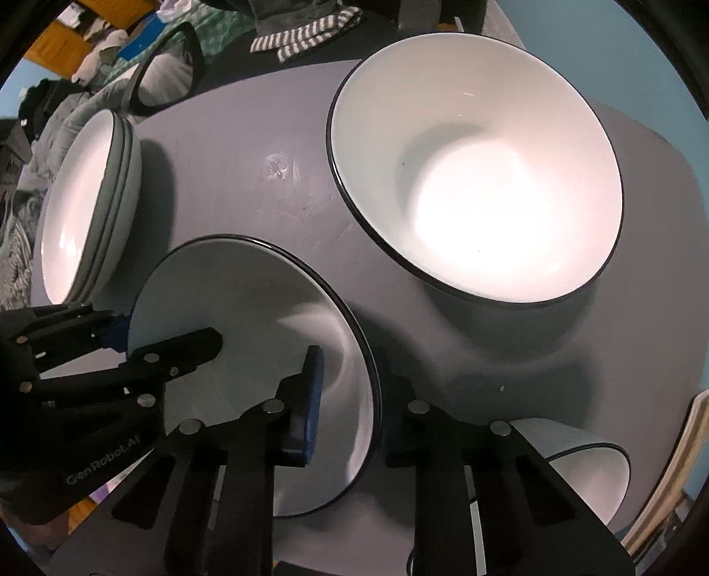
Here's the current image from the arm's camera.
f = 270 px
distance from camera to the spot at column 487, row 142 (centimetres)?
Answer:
11.5 cm
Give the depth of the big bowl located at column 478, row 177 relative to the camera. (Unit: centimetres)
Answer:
12.0 cm
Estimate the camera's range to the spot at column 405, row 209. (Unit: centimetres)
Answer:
12.7 cm
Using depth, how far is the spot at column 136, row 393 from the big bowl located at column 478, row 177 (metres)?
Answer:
0.175 m
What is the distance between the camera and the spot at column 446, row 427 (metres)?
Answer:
0.065 m
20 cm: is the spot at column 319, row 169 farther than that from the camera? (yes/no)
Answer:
no
